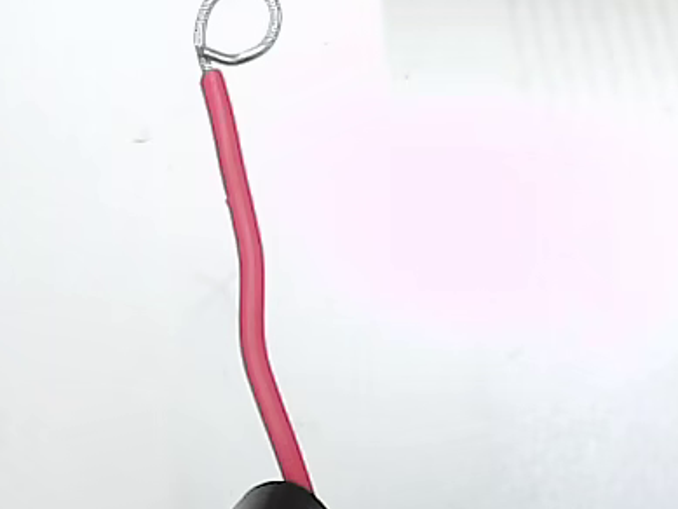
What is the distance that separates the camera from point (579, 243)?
258 mm

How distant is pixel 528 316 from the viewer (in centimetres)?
25.1

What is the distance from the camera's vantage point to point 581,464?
236mm

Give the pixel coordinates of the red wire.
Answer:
(250,283)

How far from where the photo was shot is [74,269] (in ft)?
0.857

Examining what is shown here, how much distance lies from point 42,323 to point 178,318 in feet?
0.102

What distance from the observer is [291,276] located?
10.15 inches

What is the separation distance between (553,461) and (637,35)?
0.109m

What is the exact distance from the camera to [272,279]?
25.8 cm

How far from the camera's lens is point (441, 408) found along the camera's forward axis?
24.3cm

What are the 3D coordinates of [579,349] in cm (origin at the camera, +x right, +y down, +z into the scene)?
(5.0, 2.0, 24.7)

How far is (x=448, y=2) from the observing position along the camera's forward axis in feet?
0.943

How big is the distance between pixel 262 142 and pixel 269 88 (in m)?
0.015

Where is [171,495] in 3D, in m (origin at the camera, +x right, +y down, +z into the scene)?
(-0.034, 0.049, 0.238)
